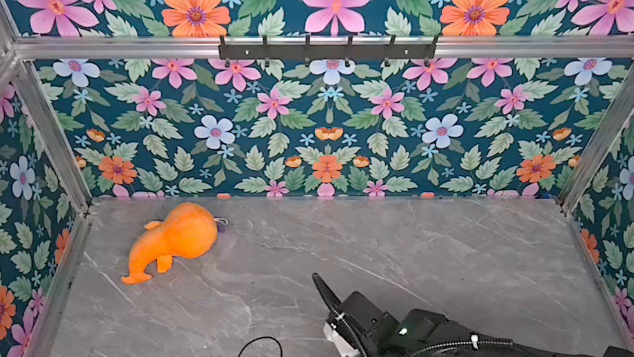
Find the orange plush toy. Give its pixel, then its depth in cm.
(189, 230), 108.3 cm
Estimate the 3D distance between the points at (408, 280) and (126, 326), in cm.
58.9
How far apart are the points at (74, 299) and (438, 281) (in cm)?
76.5
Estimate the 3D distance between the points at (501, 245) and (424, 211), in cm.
18.8
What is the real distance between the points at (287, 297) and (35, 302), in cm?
53.9
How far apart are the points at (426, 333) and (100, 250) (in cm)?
79.8
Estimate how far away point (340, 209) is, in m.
1.220
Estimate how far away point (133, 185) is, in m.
1.235
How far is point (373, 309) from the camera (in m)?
0.690
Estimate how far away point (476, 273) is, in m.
1.103
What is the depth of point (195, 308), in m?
1.045
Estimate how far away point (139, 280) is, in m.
1.072
